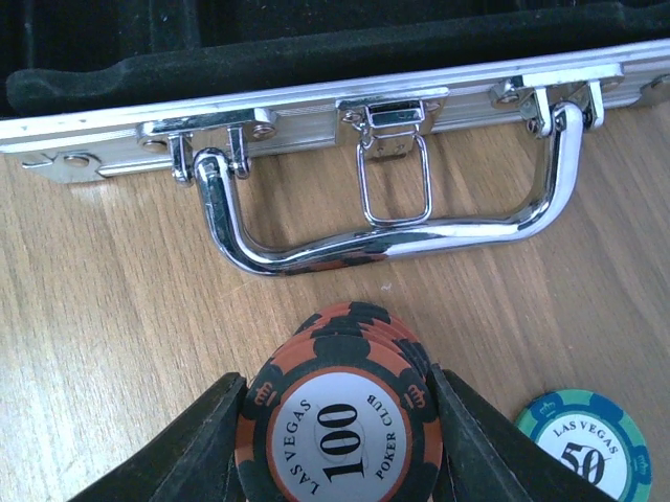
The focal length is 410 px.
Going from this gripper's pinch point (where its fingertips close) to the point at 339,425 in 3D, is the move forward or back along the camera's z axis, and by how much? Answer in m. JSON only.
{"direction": "back", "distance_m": 0.017}

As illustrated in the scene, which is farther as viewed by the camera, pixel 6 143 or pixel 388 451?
pixel 6 143

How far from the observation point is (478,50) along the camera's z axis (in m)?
0.10

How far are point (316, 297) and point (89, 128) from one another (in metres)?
0.07

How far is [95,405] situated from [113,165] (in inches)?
2.76

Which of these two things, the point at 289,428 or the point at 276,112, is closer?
the point at 289,428

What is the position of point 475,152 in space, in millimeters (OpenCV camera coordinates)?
(46, -33, 134)

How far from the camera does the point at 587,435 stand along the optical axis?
0.12 meters

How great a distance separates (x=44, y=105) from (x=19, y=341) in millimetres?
70

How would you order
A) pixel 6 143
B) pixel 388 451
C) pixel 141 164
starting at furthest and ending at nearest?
pixel 141 164
pixel 6 143
pixel 388 451

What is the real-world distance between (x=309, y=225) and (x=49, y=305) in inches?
3.22

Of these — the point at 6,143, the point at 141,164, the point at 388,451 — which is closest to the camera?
the point at 388,451

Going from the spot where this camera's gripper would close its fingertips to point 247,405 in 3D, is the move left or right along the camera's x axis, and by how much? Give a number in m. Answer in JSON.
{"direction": "left", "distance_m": 0.018}

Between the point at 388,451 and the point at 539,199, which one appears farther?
the point at 539,199

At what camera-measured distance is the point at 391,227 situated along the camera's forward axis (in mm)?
117

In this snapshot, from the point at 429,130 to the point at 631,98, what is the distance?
0.227 feet

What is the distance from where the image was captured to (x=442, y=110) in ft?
0.39

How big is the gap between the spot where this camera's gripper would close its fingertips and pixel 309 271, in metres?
0.04

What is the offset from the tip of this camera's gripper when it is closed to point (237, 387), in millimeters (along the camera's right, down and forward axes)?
(-21, -6, -13)

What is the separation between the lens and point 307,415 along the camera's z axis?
7.9 centimetres

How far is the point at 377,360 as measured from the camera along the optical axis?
0.264 ft

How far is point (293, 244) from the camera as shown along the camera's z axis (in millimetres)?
127

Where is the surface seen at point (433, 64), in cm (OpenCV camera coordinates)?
(2.5, -4.8, 10.3)

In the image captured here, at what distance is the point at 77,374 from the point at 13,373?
0.74 inches

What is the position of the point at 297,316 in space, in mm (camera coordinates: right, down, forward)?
(-12, 19, 123)

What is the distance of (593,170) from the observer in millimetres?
134

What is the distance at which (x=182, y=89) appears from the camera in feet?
0.32
